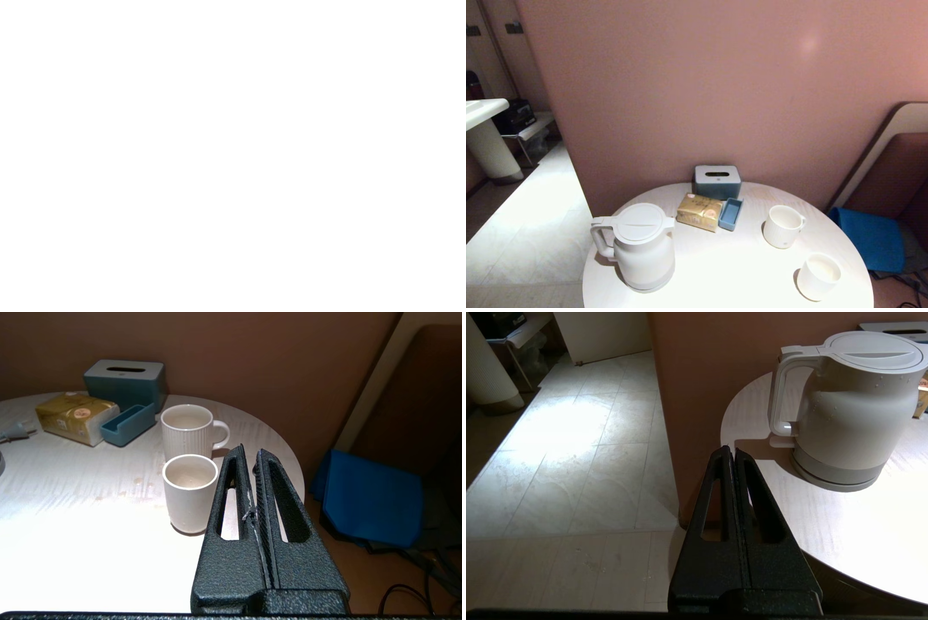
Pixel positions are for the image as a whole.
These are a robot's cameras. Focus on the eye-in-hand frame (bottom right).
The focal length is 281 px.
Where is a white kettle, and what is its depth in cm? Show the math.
Location: (854, 404)
Edges: (778, 359), (903, 429)
Size in pixels = √((903 - 778)² + (429 - 359)²) = 143 px
True size ≈ 18.2 cm
Distance from the camera = focal length × true size / size in pixels = 281 × 18.2 / 143 = 35.8 cm
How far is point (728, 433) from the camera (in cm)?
52.7
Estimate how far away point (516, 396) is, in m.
1.88
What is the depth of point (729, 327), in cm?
65.8
